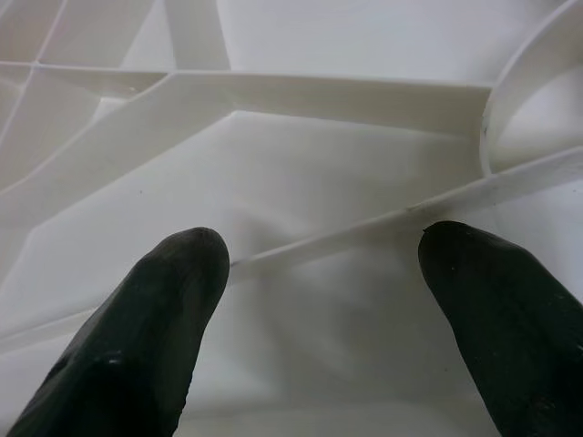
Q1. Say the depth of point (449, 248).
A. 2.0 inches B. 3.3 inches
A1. B.

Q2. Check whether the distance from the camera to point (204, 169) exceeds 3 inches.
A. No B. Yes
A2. B.

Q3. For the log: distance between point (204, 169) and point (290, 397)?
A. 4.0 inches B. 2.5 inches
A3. A.

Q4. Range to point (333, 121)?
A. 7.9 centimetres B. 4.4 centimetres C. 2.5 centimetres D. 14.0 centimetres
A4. D.

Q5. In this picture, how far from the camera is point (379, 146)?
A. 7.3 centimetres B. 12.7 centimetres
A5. B.

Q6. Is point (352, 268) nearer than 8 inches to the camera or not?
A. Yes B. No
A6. A.

